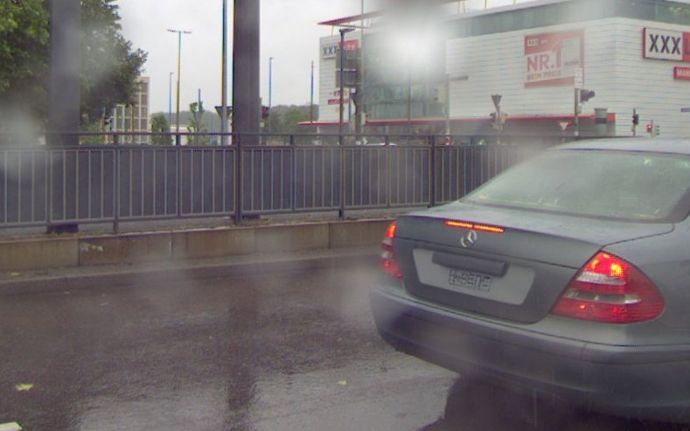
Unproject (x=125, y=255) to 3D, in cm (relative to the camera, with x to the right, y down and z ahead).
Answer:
(-216, 39, 830)

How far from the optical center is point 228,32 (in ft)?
31.1

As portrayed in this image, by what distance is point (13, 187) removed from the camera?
7633 mm

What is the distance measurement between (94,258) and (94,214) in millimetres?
437

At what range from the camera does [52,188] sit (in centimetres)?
793

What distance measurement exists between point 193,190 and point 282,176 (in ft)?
3.84

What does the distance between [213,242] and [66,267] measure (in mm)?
1653

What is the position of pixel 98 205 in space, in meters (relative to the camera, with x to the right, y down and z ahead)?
(-2.42, -0.08, 8.25)

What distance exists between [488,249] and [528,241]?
18cm

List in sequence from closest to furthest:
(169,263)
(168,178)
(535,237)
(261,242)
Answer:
(535,237) < (169,263) < (168,178) < (261,242)

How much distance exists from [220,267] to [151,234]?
77cm

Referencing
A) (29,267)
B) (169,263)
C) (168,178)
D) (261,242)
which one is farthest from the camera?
(261,242)

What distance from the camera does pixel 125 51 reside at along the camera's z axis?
5798cm

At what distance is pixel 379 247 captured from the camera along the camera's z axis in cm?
442

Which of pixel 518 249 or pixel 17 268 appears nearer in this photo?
pixel 518 249

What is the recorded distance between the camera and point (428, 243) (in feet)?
13.5

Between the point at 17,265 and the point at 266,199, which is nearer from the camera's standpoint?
the point at 17,265

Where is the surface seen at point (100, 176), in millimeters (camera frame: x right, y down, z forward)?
(-2387, -359, 8165)

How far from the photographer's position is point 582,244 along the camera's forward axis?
3.72 metres

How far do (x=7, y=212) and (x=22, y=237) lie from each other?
290 millimetres

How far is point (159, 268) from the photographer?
7.97 meters

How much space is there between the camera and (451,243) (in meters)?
4.05

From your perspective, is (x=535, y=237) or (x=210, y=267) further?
(x=210, y=267)
